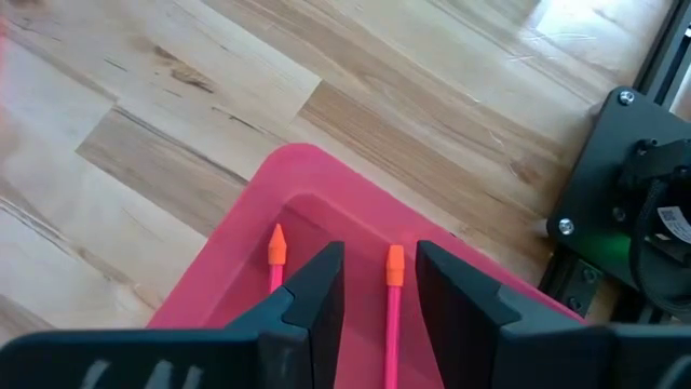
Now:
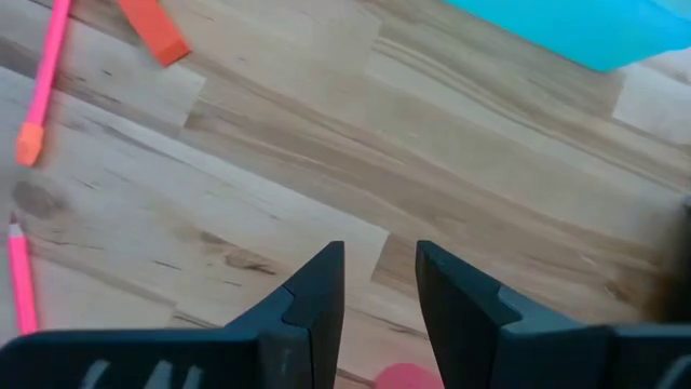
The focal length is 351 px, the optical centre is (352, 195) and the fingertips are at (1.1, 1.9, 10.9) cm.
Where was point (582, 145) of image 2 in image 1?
[504, 45]
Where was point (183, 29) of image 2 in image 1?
out of view
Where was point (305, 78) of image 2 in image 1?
out of view
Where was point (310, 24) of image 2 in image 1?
out of view
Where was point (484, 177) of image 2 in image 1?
[415, 53]
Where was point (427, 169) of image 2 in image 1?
[365, 36]
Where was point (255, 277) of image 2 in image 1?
[195, 91]
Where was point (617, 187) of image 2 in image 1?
[532, 86]
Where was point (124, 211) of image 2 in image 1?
[89, 13]
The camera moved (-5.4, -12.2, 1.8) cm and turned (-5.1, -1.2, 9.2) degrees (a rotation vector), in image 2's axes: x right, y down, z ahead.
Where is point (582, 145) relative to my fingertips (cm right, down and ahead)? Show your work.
Match in image 1: (504, 45)
Lens distortion: small
Without the rotation = (504, 45) rotated by (5.1, 1.2, -9.2) degrees = (490, -20)
Disparity in y = -20 - 145 = -165 px
Pixels from centre = -20 - 195 = -215 px
Depth = (focal length × move down - pixels from centre × move ahead) / disparity = (351 × (-12.2) - (-215) × 1.8) / (-165) = (-4282.2 - (-387)) / (-165) = -3895.2 / (-165) = 23.6 cm
Right of the camera ≈ 15.7 cm
Down from the camera ≈ -3.4 cm
Offset = (right, down, depth) - fingertips = (15.7, -3.4, 23.6) - (1.1, 1.9, 10.9) = (14.6, -5.3, 12.7) cm
Is that point where the fingertips would close? no
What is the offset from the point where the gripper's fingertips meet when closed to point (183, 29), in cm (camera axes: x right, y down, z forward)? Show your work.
Match in image 1: out of view, so can't triangulate
Depth by eye ≈ 22.3 cm
Right of the camera ≈ -10.9 cm
Down from the camera ≈ -10.7 cm
Offset = (right, down, depth) - fingertips = (-10.9, -10.7, 22.3) - (1.1, 1.9, 10.9) = (-12.0, -12.6, 11.4) cm
Is that point where the fingertips would close? no
